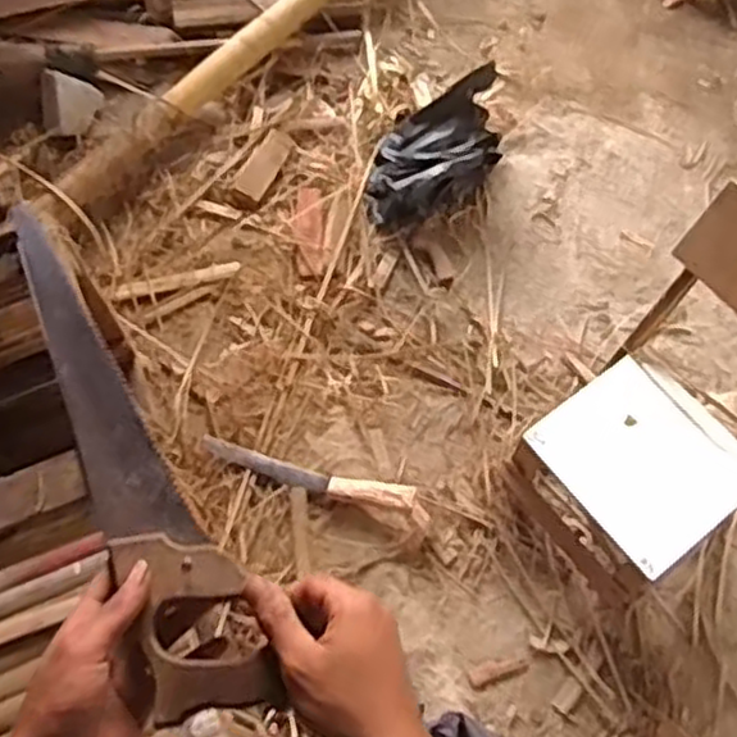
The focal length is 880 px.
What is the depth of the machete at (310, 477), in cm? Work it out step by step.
Edges: (207, 450), (415, 502)
Real size ≈ 37.5 cm
Apparent size = sqrt((415 - 207)^2 + (502 - 450)^2) = 214 px
Depth = focal length * real size / apparent size = 880 * 37.5 / 214 = 154.2 cm
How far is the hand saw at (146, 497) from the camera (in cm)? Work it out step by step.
Edges: (31, 204), (183, 718)
Real size ≈ 36.1 cm
Apparent size = sqrt((183 - 31)^2 + (718 - 204)^2) = 536 px
Depth = focal length * real size / apparent size = 880 * 36.1 / 536 = 59.3 cm
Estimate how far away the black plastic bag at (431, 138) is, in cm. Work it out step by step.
Edges: (493, 63), (377, 230)
Real size ≈ 42.2 cm
Apparent size = sqrt((493 - 377)^2 + (230 - 63)^2) = 203 px
Depth = focal length * real size / apparent size = 880 * 42.2 / 203 = 182.9 cm
